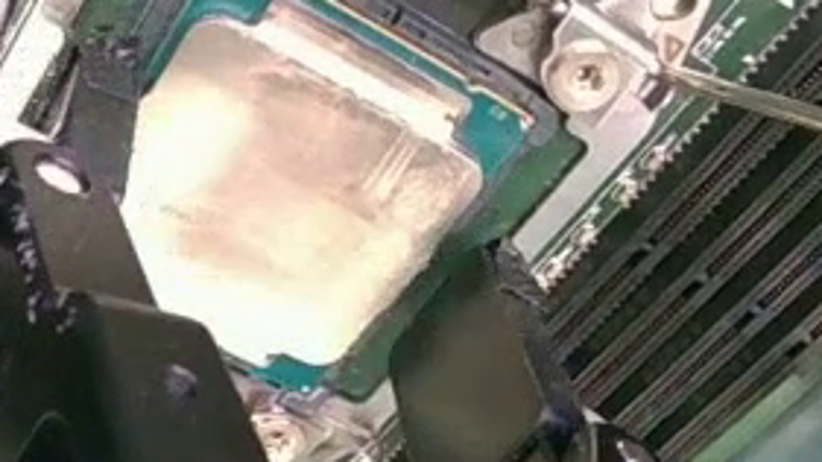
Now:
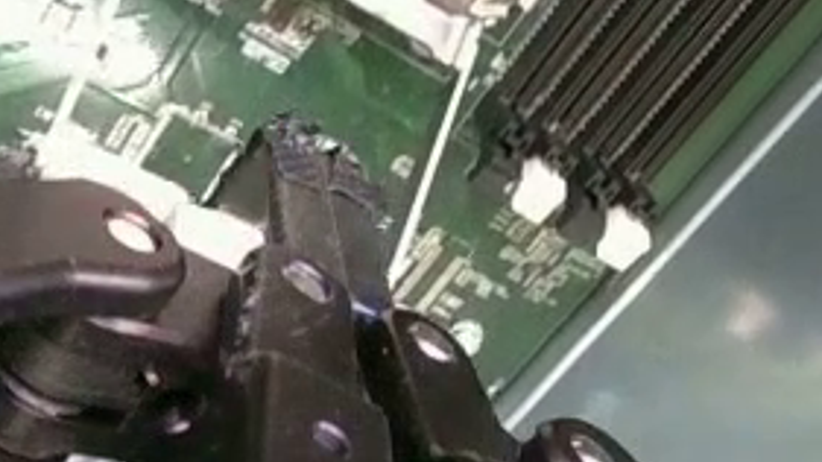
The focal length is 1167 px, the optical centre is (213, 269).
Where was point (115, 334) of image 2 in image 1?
moved
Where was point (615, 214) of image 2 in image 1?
out of view
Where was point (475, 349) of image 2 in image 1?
out of view
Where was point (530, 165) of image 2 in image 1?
out of view
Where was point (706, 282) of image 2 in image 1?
out of view
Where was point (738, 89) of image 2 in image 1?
out of view
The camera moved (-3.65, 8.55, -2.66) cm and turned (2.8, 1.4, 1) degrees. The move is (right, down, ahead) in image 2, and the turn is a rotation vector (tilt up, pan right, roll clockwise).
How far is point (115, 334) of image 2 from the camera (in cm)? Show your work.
Same point in image 1: it moved, so can't triangulate
Depth by eye ≈ 10.9 cm
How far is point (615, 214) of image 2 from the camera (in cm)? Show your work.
Same point in image 1: out of view, so can't triangulate
Depth by eye ≈ 21.9 cm
